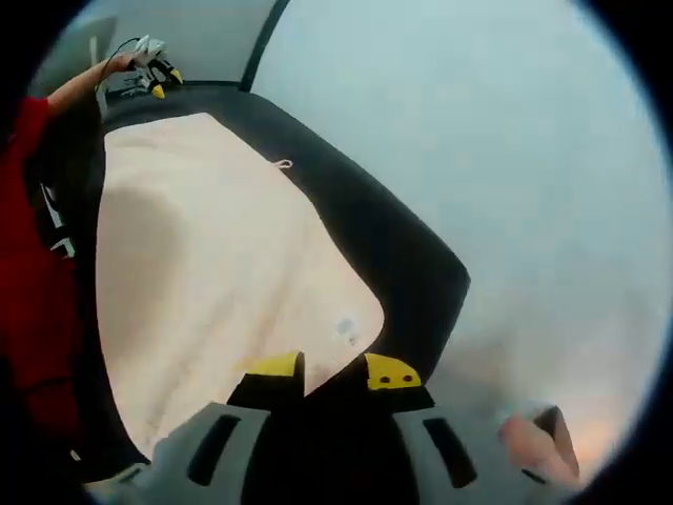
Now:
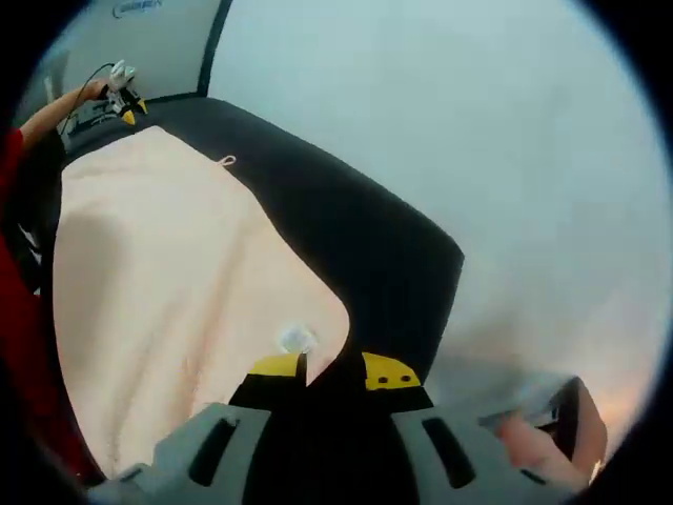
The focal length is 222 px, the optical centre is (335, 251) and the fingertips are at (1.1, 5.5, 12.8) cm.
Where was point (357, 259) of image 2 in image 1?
[391, 274]
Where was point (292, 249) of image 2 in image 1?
[344, 257]
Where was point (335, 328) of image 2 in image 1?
[374, 328]
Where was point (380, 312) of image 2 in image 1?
[406, 319]
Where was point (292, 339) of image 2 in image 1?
[340, 336]
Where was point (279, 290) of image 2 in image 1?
[333, 291]
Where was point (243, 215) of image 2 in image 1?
[300, 218]
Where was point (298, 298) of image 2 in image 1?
[347, 301]
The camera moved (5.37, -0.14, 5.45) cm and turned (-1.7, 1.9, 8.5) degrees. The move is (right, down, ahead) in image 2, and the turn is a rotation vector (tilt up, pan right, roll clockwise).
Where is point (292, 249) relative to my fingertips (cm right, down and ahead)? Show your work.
Same point in image 1: (344, 257)
Lens distortion: small
Without the rotation = (344, 257) rotated by (1.7, -1.9, -8.5) degrees = (337, 250)
Shift in x = 337 − 292 = 45 px
Pixels from centre = 337 − 335 = 2 px
Depth = (focal length × move right − pixels from centre × move ahead) / shift = (222 × 5.37 − 2 × 5.45) / 45 = (1192.14 − 10.9) / 45 = 1181.24 / 45 = 26.2 cm
Right of the camera = (x − centre x) × depth / focal length = (292 − 335) × 26.2 / 222 = -5.1 cm
Down from the camera = (y − centre y) × depth / focal length = (249 − 251) × 26.2 / 222 = -0.2 cm
From the fingertips = (right, down, depth) − fingertips = (-5.1, -0.2, 26.2) − (1.1, 5.5, 12.8) = (-6.2, -5.7, 13.4) cm
If I closed now, would that point be between the fingertips? no
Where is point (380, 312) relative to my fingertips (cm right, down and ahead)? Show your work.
Same point in image 1: (406, 319)
Lens distortion: too large to triangulate
Depth by eye ≈ 24.5 cm
Right of the camera ≈ 5.1 cm
Down from the camera ≈ 7.0 cm
From the fingertips = (right, down, depth) − fingertips = (5.1, 7.0, 24.5) − (1.1, 5.5, 12.8) = (4.0, 1.5, 11.7) cm
If I closed now, would that point be between the fingertips? no
